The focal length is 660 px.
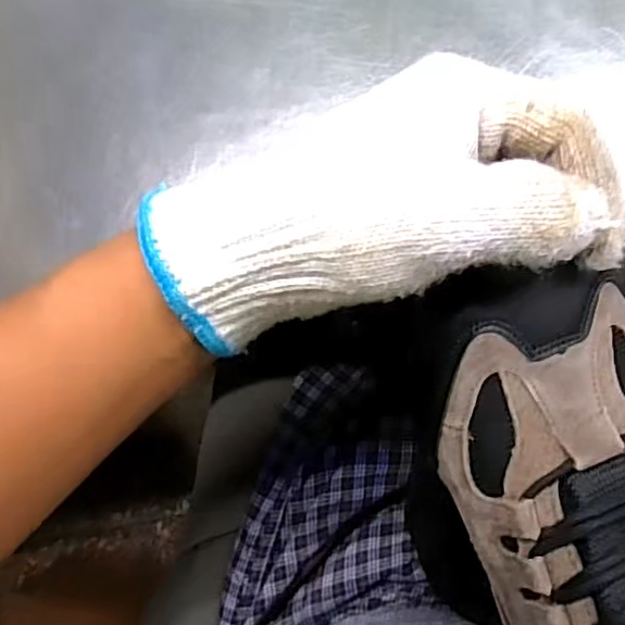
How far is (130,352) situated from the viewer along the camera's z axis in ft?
0.729

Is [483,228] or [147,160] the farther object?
[147,160]

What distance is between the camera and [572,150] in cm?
20.2

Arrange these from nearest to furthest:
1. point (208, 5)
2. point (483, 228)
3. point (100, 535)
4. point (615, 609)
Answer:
point (483, 228)
point (615, 609)
point (208, 5)
point (100, 535)

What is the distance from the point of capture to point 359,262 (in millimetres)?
196

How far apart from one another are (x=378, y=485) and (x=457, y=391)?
8.55 inches

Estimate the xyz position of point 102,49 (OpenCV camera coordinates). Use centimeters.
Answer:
(-10.5, -13.8, 37.5)

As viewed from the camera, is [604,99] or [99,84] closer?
[604,99]

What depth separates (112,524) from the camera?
110.5 centimetres

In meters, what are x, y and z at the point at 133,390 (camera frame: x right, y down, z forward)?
(-0.057, 0.026, 0.235)

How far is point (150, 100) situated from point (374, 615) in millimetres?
320

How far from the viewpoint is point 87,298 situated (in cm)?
21.9

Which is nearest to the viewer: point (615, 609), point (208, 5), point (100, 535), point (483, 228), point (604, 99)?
point (483, 228)

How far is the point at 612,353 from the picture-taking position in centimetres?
23.0

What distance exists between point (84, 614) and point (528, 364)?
2.943ft

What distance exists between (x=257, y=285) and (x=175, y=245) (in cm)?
2.7

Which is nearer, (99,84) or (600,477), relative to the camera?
(600,477)

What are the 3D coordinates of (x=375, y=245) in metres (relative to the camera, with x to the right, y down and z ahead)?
(0.020, -0.019, 0.191)

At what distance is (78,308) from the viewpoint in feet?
0.719

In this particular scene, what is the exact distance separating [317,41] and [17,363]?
22.5cm

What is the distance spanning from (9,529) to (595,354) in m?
0.217

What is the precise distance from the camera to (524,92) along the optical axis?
0.660ft

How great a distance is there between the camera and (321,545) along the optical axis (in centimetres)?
42.7
